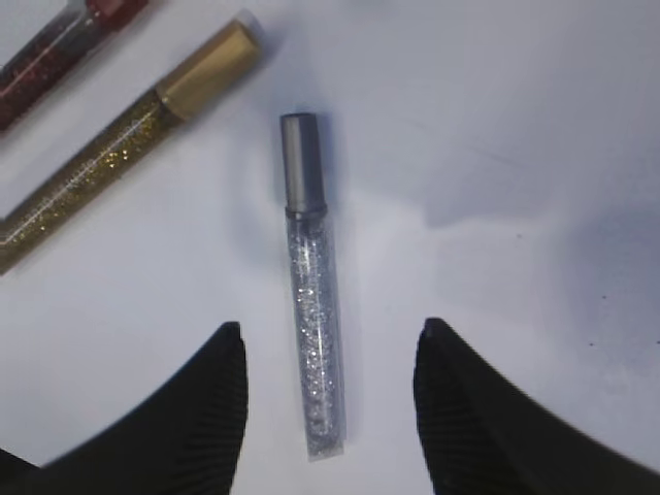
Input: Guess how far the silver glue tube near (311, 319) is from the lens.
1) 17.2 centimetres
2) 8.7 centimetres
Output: 1)
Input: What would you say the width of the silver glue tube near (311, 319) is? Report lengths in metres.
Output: 0.016 metres
